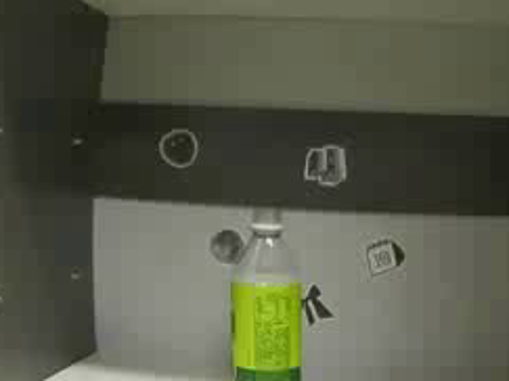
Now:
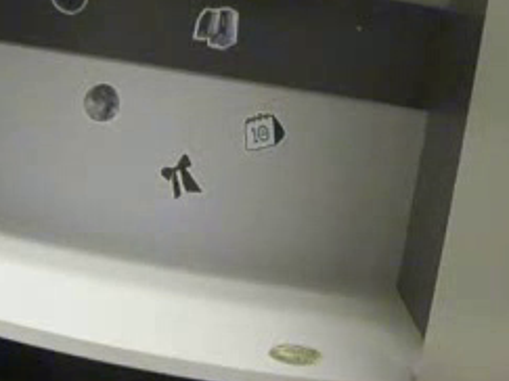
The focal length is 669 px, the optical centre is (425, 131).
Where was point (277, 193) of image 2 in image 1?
[406, 313]
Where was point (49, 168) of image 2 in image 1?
[186, 312]
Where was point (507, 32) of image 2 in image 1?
out of view
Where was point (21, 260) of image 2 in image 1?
out of view
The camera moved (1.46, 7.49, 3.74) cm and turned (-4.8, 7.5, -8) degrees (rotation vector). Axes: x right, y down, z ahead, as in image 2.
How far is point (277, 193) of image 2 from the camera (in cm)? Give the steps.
Same point in image 1: (406, 313)
Lens distortion: too large to triangulate
Estimated depth ≈ 65.0 cm
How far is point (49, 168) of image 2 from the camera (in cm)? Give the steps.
Same point in image 1: (186, 312)
Lens distortion: too large to triangulate
Estimated depth ≈ 60.2 cm
